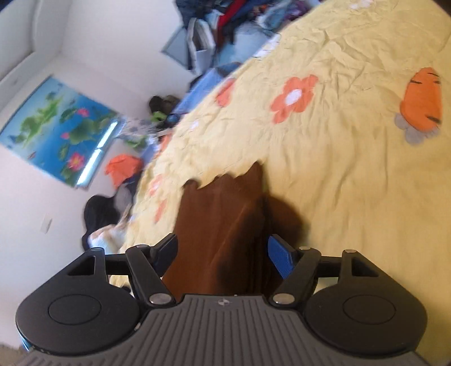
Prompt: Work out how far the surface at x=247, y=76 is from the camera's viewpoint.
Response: Roughly 498 millimeters.

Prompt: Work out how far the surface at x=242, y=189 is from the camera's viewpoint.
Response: Roughly 283 millimeters.

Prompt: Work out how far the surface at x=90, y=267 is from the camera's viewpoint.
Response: Roughly 69 millimeters.

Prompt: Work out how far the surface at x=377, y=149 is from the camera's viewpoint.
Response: Roughly 149 millimeters.

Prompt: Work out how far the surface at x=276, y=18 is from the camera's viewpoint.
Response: Roughly 1362 millimeters.

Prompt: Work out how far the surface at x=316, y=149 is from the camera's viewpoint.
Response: Roughly 216 millimeters.

